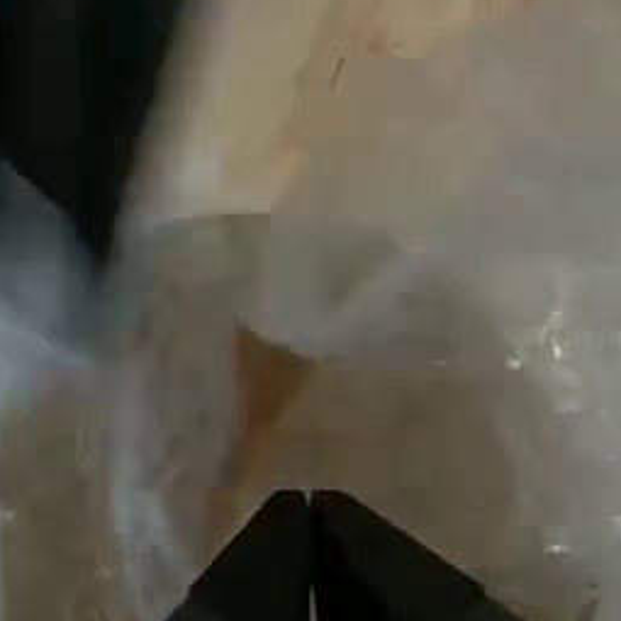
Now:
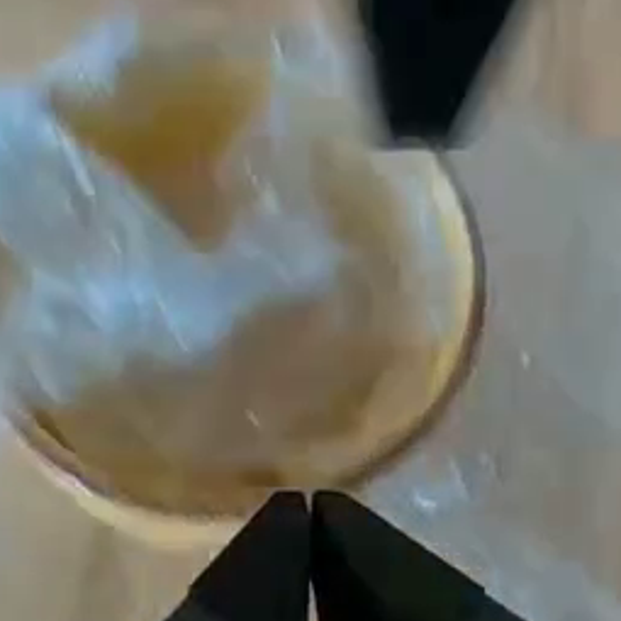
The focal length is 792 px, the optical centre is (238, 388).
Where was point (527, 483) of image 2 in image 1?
out of view
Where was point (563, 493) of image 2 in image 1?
out of view
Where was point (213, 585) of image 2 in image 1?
on the gripper
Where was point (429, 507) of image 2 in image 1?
out of view
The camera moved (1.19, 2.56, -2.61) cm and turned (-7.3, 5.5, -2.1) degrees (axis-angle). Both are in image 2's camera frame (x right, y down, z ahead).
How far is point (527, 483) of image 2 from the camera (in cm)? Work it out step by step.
Match in image 1: out of view, so can't triangulate
Depth ≈ 22.6 cm
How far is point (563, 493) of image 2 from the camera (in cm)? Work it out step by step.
Match in image 1: out of view, so can't triangulate
Depth ≈ 22.5 cm
